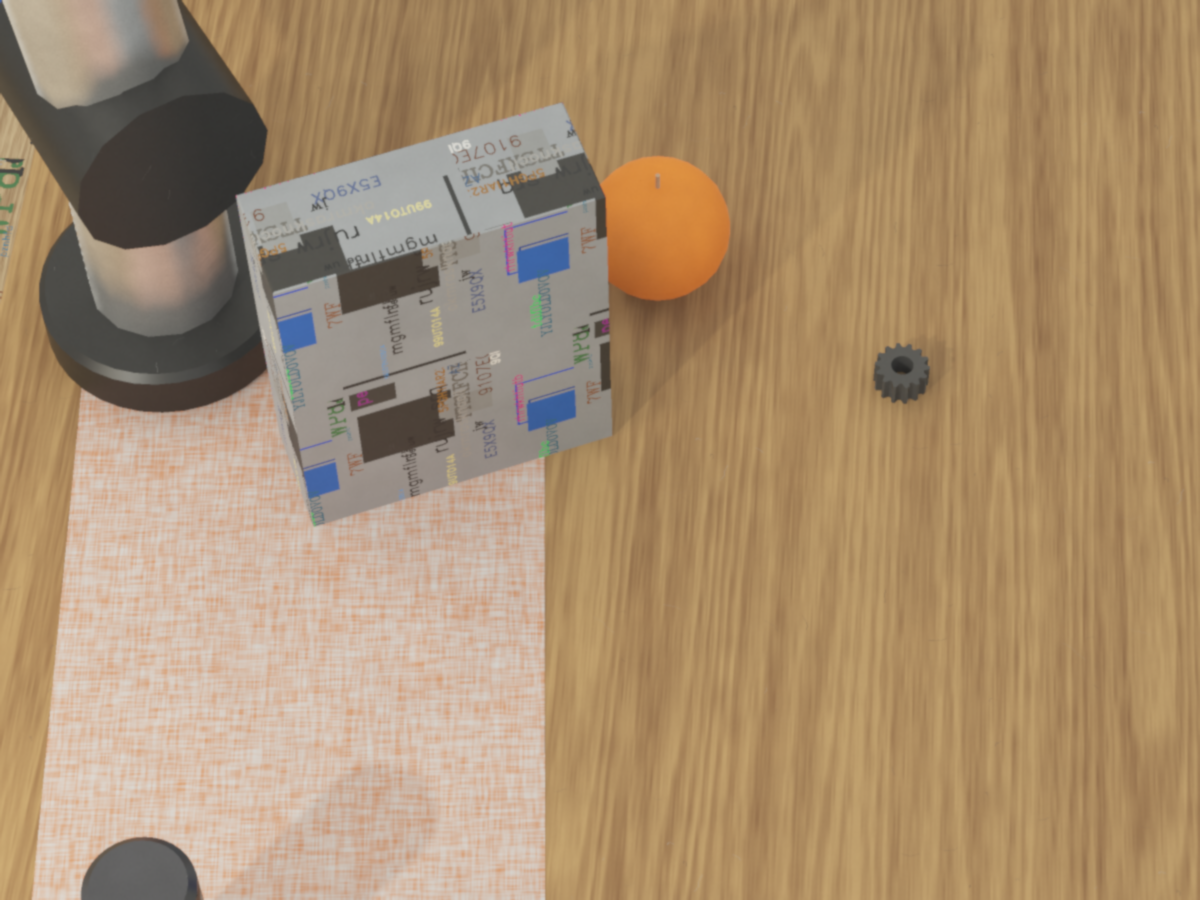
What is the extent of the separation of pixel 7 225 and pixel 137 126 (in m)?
1.24

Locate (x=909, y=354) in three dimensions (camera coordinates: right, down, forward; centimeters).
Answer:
(16.9, -5.2, 173.0)

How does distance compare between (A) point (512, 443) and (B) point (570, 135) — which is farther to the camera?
(A) point (512, 443)

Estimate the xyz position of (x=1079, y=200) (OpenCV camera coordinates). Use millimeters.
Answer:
(273, -142, 1806)

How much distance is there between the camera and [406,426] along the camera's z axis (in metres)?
1.65

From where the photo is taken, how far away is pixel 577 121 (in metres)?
1.84

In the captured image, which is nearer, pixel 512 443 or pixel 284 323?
pixel 284 323

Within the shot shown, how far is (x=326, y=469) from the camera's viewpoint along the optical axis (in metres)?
1.65

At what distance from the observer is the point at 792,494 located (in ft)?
5.58

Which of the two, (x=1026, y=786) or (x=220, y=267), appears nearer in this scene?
(x=1026, y=786)

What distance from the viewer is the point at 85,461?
1718 millimetres

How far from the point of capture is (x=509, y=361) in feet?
5.35

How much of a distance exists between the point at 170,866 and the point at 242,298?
1.325 ft

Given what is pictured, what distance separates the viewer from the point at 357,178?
1.55 metres

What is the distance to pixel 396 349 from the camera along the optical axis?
1.59 metres

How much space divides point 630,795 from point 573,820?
3.2 centimetres

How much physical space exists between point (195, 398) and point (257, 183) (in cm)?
16.1
